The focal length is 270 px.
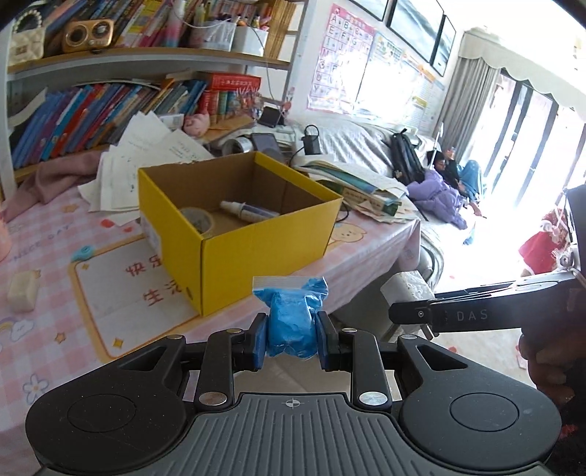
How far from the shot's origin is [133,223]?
0.43m

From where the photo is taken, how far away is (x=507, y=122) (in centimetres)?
248.6

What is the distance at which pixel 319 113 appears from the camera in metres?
1.50

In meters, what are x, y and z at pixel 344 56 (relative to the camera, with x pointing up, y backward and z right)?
(1.191, -1.326, 0.302)

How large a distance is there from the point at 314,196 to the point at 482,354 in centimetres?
166.3

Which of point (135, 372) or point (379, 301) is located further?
point (379, 301)

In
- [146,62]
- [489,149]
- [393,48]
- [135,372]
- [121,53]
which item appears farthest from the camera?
[489,149]

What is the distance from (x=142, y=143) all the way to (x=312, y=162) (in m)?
0.47

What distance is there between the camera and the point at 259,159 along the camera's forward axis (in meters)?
0.50

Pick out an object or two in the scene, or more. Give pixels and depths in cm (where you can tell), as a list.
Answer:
- white tube (245,211): 49.0 cm
- yellow box (256,253): 32.5 cm
- white eraser-like block (23,293)
- small blue plastic bag (291,319): 13.3 cm

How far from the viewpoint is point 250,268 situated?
1.095 ft

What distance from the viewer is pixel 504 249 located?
2.57m

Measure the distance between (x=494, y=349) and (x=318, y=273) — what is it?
1760 millimetres

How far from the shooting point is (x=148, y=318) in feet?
0.97

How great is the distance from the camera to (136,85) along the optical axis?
57.9cm

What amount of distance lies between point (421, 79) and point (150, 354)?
2995 millimetres

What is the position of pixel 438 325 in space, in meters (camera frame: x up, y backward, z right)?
(-0.045, -0.148, 0.089)

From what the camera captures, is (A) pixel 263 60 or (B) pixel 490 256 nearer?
(A) pixel 263 60
